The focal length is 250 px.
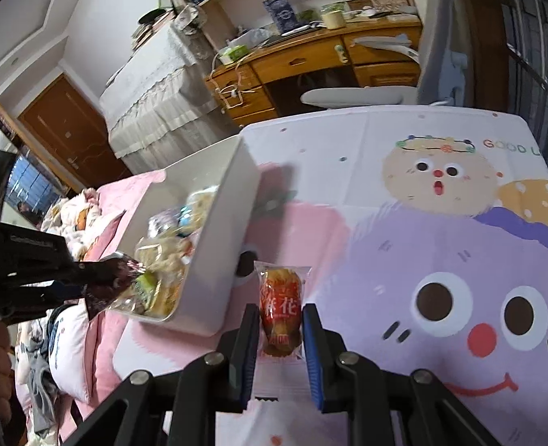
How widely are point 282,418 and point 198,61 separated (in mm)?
1719

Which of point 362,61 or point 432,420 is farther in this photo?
point 362,61

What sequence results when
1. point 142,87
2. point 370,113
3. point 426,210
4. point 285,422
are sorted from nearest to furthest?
point 285,422
point 426,210
point 370,113
point 142,87

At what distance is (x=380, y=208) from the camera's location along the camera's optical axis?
296mm

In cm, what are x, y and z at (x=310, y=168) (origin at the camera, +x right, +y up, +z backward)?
(6.0, 9.2, -40.6)

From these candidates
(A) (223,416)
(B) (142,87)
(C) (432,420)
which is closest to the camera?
(C) (432,420)

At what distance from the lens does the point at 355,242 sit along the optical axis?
0.28m

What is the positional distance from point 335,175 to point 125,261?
0.30 metres

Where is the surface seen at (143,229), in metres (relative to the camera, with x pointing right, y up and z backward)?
(-0.268, -0.008, -0.461)

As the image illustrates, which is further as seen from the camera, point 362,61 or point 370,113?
point 362,61

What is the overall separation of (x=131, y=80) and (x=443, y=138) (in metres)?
2.14

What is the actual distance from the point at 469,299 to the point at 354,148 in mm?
290

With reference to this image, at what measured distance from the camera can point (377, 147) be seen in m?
0.37

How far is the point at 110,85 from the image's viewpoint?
1726 millimetres

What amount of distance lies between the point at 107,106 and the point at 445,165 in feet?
9.06

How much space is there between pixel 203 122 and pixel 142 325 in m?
1.39

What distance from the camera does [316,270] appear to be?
28.7cm

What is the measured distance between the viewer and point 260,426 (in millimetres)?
198

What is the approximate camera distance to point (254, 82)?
3.905 ft

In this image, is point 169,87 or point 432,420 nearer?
point 432,420

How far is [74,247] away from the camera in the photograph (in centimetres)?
106.1

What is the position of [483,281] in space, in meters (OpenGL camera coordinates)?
(0.214, -0.054, -0.181)

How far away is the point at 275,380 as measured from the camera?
22.7 centimetres
